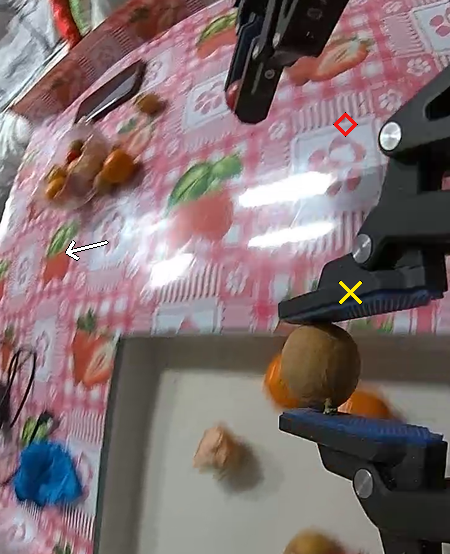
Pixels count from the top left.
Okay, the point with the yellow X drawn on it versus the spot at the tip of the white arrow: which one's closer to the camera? the point with the yellow X drawn on it
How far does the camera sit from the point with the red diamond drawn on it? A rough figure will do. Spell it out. two hundred fifty-one millimetres
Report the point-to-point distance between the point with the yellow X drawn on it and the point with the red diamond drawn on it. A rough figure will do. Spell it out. two hundred nine millimetres
